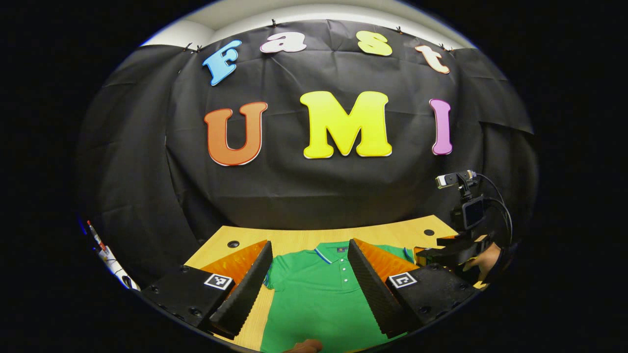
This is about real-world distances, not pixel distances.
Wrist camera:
Q: Tell me the distance between point (x=222, y=129) and point (x=373, y=88). Answer in a sentence.
A: I'd say 66 cm.
Q: Camera distance of point (x=442, y=192)? Tell me briefly.
A: Close to 54 cm.
Q: Depth to point (x=433, y=175), please. Answer in a sentence.
A: The depth is 54 cm.
Q: Please tell me whether point (x=373, y=88) or point (x=273, y=271) is farther from the camera. Tell me briefly.
A: point (x=373, y=88)
Q: What distance is point (x=268, y=79) from the camera at? Answer in a sentence.
A: I'd say 52 cm.
